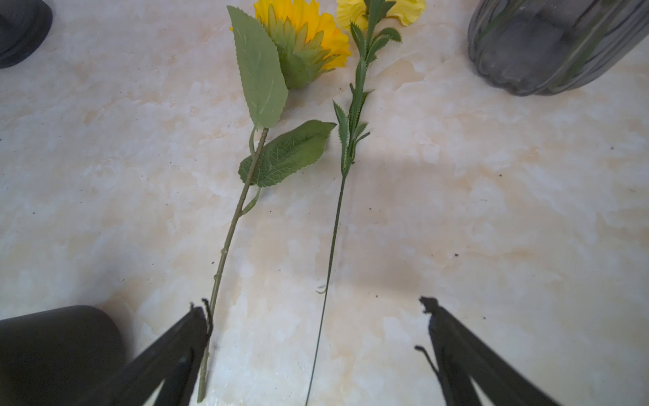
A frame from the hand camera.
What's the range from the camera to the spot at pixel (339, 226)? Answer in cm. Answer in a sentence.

The camera is separated from the spot at pixel (339, 226) by 18.7 centimetres.

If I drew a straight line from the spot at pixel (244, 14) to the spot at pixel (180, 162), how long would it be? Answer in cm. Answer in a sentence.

As the crow flies, the spot at pixel (244, 14) to the spot at pixel (180, 162) is 13.8 centimetres.

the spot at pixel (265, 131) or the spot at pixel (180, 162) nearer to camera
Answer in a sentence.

Of the spot at pixel (265, 131) and the spot at pixel (180, 162), the camera is closer to the spot at pixel (265, 131).

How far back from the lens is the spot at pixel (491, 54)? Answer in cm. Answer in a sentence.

Looking through the camera, the spot at pixel (491, 54) is about 17.9 centimetres away.

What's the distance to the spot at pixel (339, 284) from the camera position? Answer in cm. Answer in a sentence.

The spot at pixel (339, 284) is at a depth of 17.6 centimetres.

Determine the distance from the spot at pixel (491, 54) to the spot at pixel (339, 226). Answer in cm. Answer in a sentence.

A string stretched from the spot at pixel (491, 54) to the spot at pixel (339, 226) would measure 17.5 centimetres.

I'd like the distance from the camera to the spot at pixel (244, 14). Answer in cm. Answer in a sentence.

By my estimate, the spot at pixel (244, 14) is 17.4 centimetres from the camera.

